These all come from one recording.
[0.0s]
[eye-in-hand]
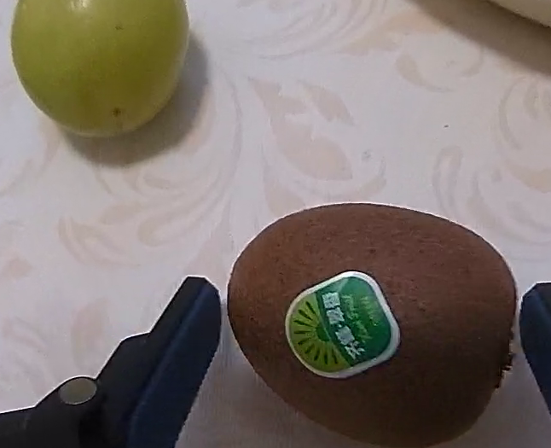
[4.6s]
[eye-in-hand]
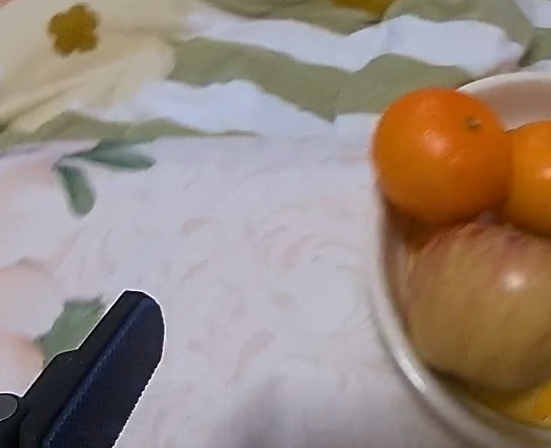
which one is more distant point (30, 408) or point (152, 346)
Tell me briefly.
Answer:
Ranking point (30, 408) and point (152, 346) by depth, the farther comes out as point (152, 346).
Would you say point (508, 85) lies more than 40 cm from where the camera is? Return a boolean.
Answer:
False
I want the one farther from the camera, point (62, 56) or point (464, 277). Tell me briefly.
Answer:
When point (62, 56) and point (464, 277) are compared by camera distance, the farther is point (62, 56).
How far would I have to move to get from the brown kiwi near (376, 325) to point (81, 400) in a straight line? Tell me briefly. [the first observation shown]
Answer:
The estimated distance from point (81, 400) to the brown kiwi near (376, 325) is 5.4 cm.
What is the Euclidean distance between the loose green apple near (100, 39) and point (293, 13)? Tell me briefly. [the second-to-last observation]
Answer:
The distance of the loose green apple near (100, 39) from point (293, 13) is about 7.2 cm.
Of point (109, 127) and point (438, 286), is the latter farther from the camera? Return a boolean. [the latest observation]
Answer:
False
